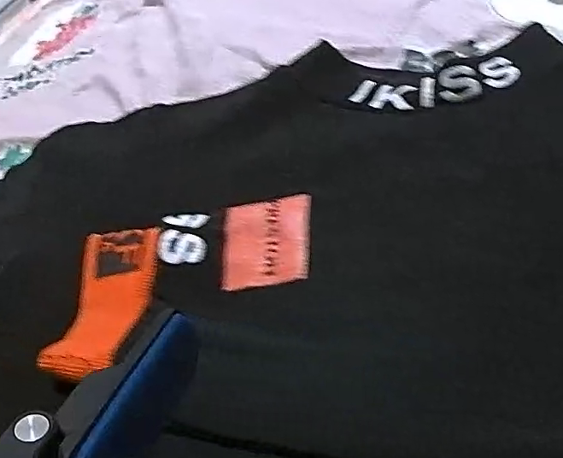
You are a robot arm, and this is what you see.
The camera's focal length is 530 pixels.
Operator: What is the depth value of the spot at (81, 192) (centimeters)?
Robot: 30.8 cm
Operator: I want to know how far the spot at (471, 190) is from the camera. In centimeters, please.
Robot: 21.5 cm
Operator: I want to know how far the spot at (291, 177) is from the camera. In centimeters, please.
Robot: 26.4 cm
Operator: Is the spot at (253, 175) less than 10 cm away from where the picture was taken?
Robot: nope
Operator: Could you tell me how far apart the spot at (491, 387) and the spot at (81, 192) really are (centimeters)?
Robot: 25.4 cm
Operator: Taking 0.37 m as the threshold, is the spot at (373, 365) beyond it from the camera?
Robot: nope
